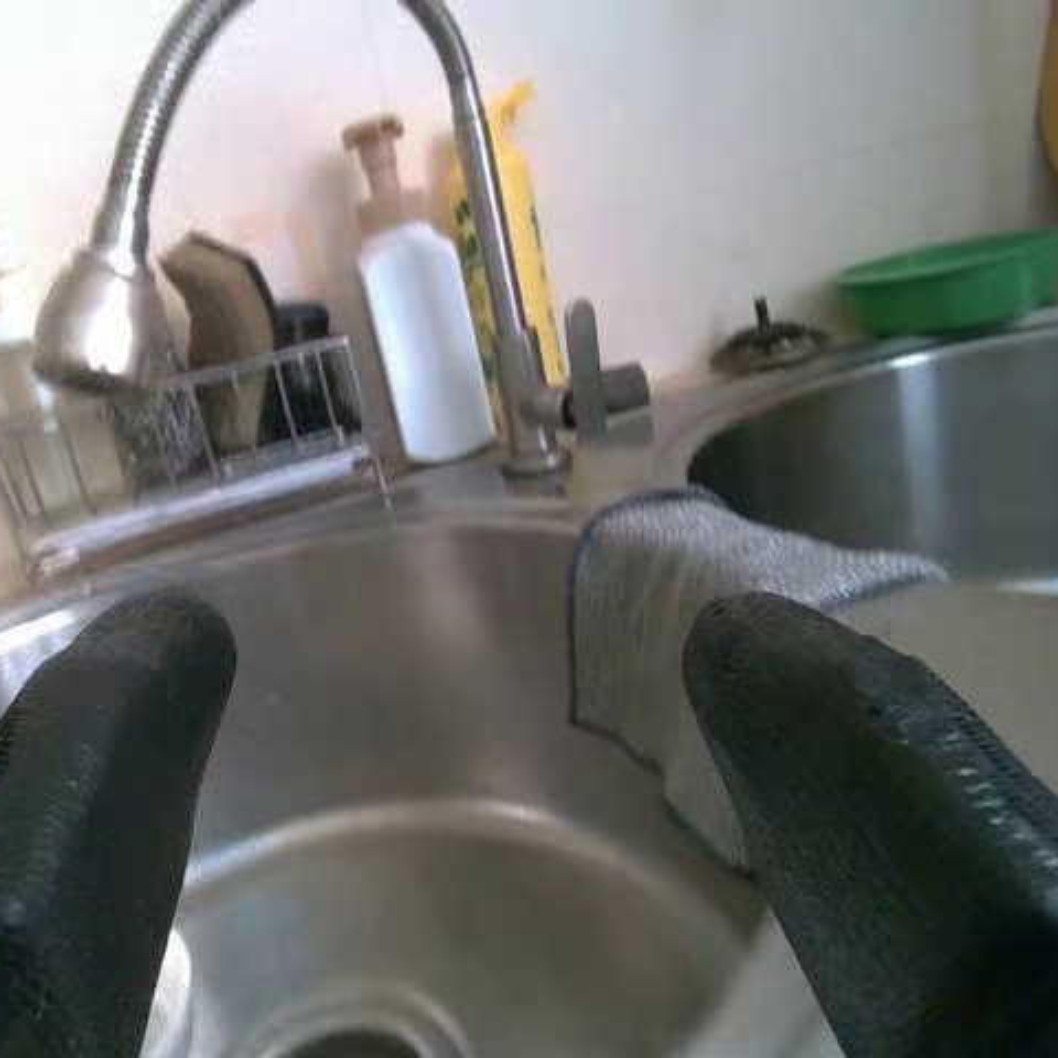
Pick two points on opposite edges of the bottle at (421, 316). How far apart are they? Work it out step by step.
True size ≈ 18.3 cm
Opposite edges: (372, 120), (456, 456)
Size in pixels = √((456 − 372)² + (456 − 120)²) = 346 px
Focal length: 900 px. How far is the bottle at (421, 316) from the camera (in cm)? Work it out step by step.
Depth = focal length × true size / size in pixels = 900 × 18.3 / 346 = 47.6 cm
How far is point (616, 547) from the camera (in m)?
0.35
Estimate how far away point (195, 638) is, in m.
0.09
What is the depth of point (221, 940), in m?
0.42
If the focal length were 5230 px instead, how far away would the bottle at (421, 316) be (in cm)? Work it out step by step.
Depth = focal length × true size / size in pixels = 5230 × 18.3 / 346 = 276.6 cm
